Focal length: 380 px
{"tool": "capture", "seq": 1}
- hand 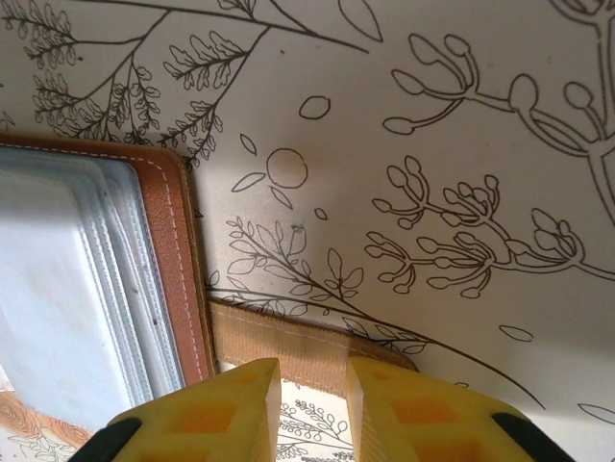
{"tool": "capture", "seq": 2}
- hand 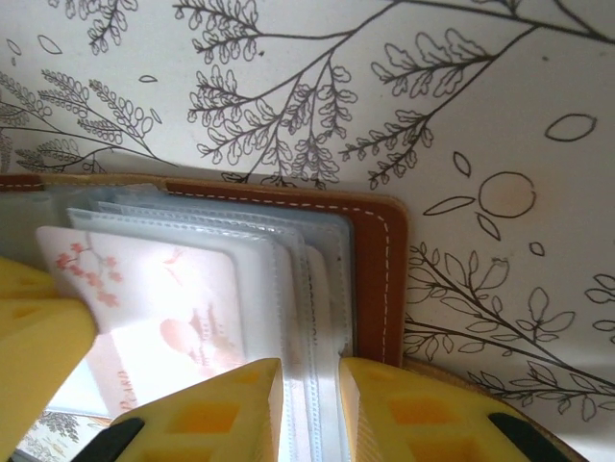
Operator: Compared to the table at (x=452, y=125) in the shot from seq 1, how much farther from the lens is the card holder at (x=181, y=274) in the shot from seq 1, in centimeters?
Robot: It's 2.9 centimeters deeper.
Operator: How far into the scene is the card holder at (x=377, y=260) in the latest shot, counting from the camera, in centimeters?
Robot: 7.8 centimeters or so.
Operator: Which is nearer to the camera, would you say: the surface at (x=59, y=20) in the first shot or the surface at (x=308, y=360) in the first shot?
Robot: The nearer one is the surface at (x=59, y=20) in the first shot.
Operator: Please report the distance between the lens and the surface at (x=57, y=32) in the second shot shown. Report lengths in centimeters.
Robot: Close to 8.7 centimeters.
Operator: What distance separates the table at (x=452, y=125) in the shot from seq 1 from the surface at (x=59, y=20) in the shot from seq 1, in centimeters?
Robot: About 8.3 centimeters, straight-line.
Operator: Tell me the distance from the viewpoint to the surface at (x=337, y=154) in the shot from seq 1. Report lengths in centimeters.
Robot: The camera is 7.3 centimeters from the surface at (x=337, y=154) in the shot from seq 1.
